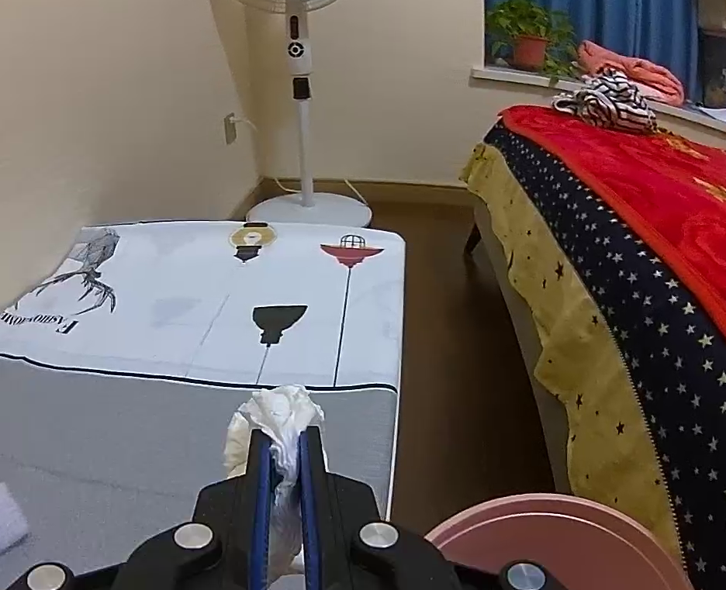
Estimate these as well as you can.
Could you estimate how far pixel x=166, y=147 is from the camera? Tell me briefly.
Estimated at 0.922m.

Could you estimate how far pixel x=662, y=212 is from the camera? Tell me briefly.
Estimated at 0.456m.

Could you estimate how far pixel x=88, y=395 is from the camera? Tell me briefly.
Estimated at 0.365m.

Could you estimate how far pixel x=562, y=172 is from the camera? Tell me briefly.
Estimated at 0.642m.

Could you estimate how far pixel x=356, y=60 is from the camera? Tell me briefly.
Estimated at 1.420m.

Could you estimate how far pixel x=77, y=246 is from the camera? Tell me briefly.
Estimated at 0.614m.

Where along the depth axis is pixel x=165, y=315, counting from the camera? Tell me briefly.
Somewhere near 0.477m.

